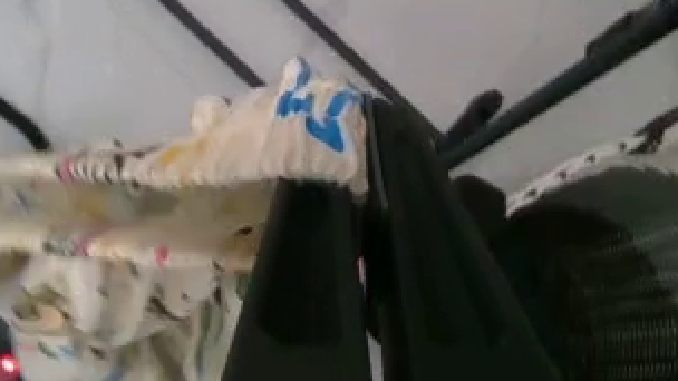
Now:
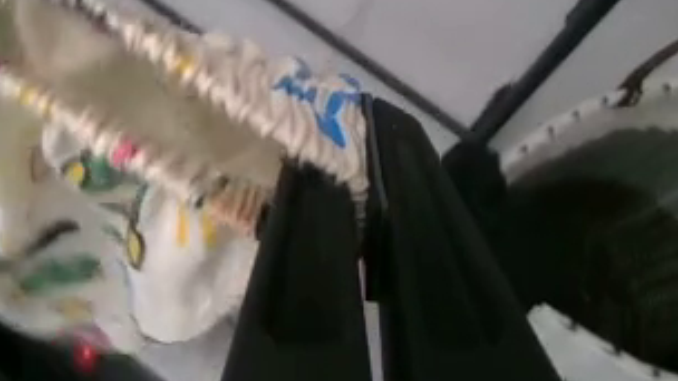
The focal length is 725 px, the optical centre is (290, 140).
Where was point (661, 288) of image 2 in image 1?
[622, 326]
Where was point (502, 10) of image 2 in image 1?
[492, 10]
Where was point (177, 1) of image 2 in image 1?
out of view
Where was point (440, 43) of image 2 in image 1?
[424, 38]
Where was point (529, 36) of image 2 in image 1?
[516, 42]
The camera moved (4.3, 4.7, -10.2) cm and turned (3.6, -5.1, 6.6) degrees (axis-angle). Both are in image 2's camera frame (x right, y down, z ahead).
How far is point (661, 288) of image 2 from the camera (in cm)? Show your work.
Match in image 1: (622, 326)
Lens distortion: small
With the camera's turn undone = (622, 326) rotated by (-3.6, 5.1, -6.6) degrees = (734, 339)
Parallax in x = 734 - 661 = 73 px
Pixels from centre = 734 - 290 = 444 px
Depth = (focal length · move right - pixels from centre · move ahead) / parallax = (725 · 4.3 - 444 · (-10.2)) / 73 = (3117.5 - (-4528.8)) / 73 = 7646.3 / 73 = 104.7 cm
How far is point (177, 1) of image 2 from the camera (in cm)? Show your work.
Match in image 1: out of view, so can't triangulate
Depth ≈ 123.1 cm
